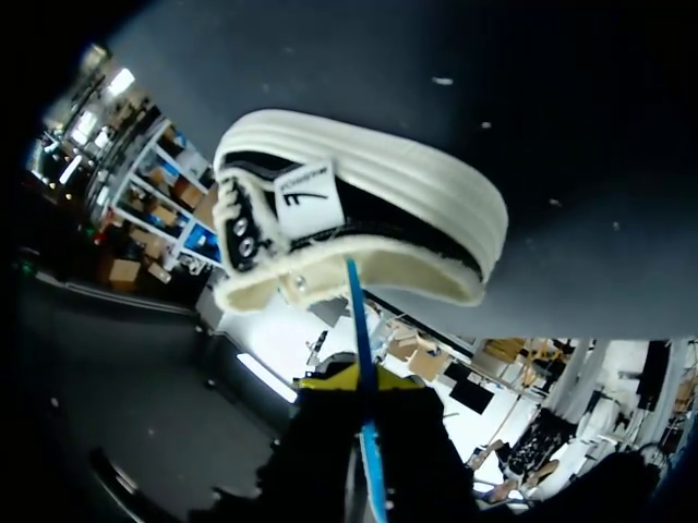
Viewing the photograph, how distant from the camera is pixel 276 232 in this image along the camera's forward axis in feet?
0.357

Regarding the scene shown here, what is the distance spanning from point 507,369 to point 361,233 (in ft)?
12.364

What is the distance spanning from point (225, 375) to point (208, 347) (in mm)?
647

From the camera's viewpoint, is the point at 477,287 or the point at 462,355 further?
the point at 462,355

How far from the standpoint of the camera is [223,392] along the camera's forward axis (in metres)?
3.173

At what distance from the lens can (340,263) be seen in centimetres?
16.7

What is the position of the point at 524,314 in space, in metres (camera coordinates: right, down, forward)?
(0.162, 0.036, 0.190)

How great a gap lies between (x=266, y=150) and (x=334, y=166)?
5.5cm

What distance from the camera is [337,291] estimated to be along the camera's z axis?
0.545 ft

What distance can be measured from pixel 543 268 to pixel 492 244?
0.055m

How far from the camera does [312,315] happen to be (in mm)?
3476

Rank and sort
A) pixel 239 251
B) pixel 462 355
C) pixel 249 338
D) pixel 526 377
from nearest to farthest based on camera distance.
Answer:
pixel 239 251 < pixel 462 355 < pixel 526 377 < pixel 249 338

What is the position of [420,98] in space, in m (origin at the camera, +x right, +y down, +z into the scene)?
(0.022, -0.072, 0.068)

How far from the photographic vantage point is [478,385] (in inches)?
103.46

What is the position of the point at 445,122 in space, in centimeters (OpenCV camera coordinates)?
(3.3, -6.4, 7.3)

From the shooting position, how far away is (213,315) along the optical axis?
3.564m

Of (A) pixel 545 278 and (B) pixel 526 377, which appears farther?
(B) pixel 526 377

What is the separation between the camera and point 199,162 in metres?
1.720

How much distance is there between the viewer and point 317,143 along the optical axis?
0.351 ft

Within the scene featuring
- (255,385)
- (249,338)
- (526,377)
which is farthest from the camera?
(249,338)

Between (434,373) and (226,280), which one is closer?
(226,280)

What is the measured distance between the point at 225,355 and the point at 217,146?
4247 millimetres

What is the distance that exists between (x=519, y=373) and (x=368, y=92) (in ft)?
12.359
